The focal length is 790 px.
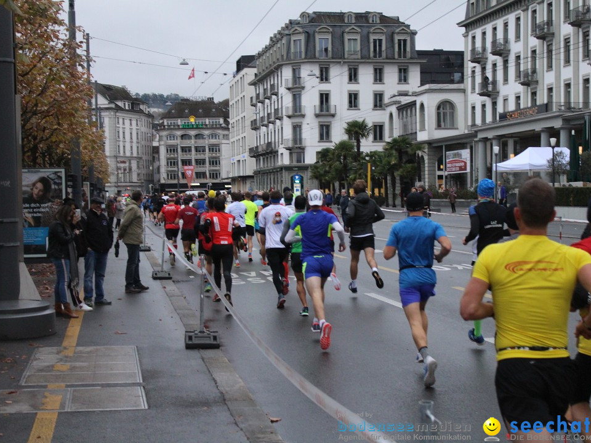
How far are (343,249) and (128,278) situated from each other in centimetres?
553

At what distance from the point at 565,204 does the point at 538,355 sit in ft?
114

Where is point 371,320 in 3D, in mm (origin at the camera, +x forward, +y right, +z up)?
(10893, 1048, -1363)

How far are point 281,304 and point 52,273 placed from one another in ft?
26.9

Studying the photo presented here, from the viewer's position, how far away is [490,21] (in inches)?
2361

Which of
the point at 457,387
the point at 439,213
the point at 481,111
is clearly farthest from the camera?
the point at 481,111

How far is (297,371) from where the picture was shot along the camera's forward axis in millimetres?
7840

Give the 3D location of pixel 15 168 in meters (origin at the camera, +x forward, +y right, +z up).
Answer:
(9.75, -3.46, 0.66)

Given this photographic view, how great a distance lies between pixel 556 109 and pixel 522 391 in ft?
159

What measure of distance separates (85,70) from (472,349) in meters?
16.6

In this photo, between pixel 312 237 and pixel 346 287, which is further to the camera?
pixel 346 287

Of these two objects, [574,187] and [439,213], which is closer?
[574,187]

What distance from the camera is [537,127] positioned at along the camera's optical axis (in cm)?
5076

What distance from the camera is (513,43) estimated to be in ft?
186

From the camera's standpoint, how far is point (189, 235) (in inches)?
760

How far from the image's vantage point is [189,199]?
26039mm

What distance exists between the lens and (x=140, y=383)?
7.18m

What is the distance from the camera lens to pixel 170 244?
733 inches

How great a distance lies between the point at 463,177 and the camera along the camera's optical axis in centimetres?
6191

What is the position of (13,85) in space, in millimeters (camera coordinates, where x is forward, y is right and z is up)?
(9726, -3479, 1673)

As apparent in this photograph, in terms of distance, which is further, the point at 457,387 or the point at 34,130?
the point at 34,130

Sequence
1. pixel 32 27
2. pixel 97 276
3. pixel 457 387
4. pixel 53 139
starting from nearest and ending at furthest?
1. pixel 457 387
2. pixel 97 276
3. pixel 32 27
4. pixel 53 139

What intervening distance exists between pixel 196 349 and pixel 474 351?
307 cm
